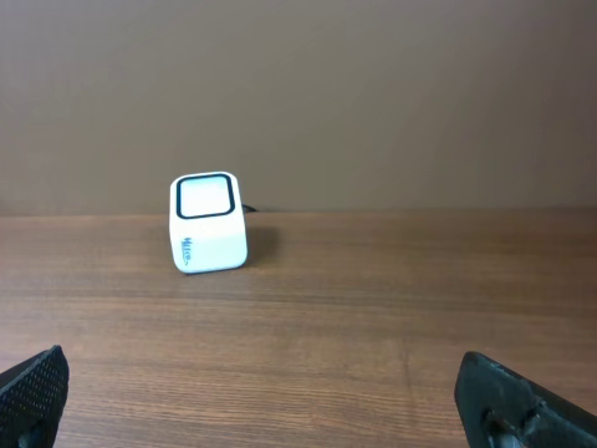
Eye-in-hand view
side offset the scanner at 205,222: Left: 70 millimetres
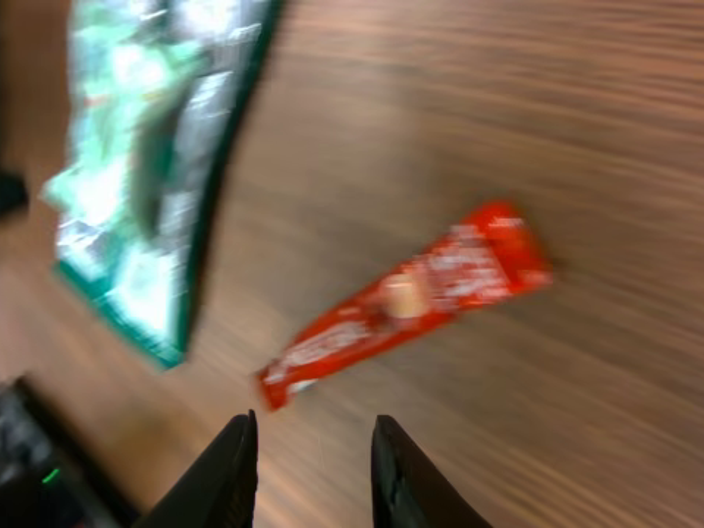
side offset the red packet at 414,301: Right: 40 millimetres
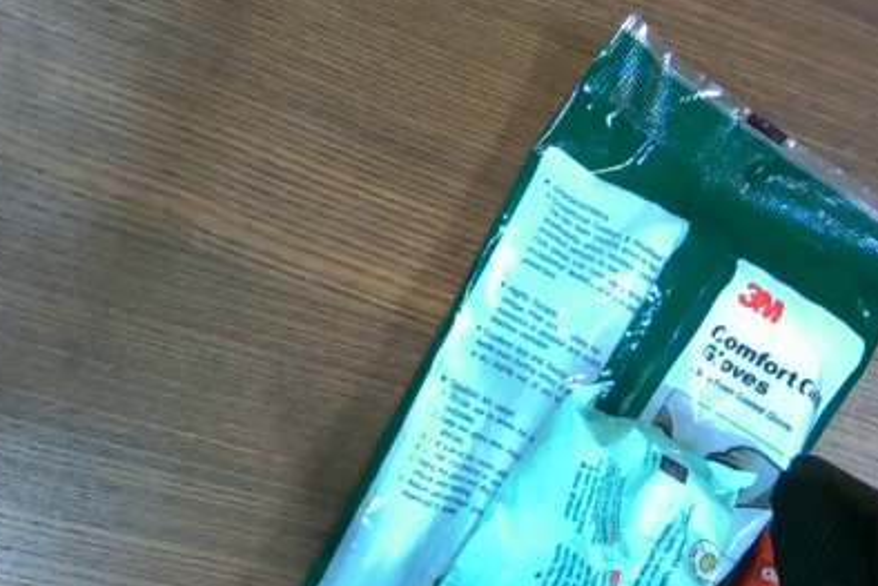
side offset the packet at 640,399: Right: 79 millimetres
